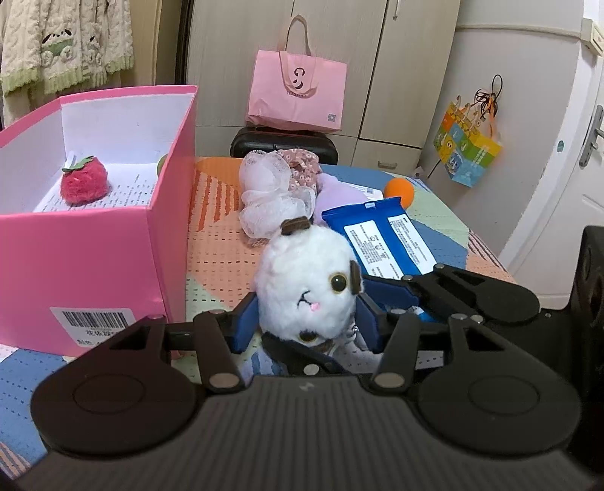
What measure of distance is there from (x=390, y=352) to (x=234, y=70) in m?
1.030

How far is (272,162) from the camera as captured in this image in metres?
0.247

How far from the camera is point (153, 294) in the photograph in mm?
106

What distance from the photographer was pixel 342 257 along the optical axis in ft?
0.475

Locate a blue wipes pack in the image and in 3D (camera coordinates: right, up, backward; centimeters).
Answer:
(385,238), at (6.7, -0.4, -22.9)

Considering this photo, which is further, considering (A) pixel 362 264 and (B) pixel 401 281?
(A) pixel 362 264

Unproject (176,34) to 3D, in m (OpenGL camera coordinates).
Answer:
(-0.546, 0.844, -0.883)

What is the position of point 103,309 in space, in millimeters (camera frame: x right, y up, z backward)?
(-92, -35, -101)

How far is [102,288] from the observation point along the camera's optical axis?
9.4 centimetres

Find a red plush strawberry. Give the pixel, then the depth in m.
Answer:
(84, 182), 0.224 m

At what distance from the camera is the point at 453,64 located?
940 millimetres

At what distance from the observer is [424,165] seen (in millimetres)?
1207

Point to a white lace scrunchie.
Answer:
(270,193)

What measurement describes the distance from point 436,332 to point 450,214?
33.8 cm

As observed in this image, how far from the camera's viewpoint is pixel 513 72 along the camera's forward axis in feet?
2.049

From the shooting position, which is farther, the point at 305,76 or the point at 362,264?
the point at 305,76

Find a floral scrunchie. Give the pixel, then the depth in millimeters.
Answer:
(300,166), 287 millimeters

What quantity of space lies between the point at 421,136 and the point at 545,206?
0.672 meters

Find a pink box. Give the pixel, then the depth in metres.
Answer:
[94,242], 0.082 metres

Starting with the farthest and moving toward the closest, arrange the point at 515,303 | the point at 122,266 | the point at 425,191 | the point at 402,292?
the point at 425,191, the point at 402,292, the point at 515,303, the point at 122,266

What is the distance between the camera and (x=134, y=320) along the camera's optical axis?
0.110 m

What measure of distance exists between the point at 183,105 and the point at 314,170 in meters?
0.181

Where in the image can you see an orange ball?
[399, 191]
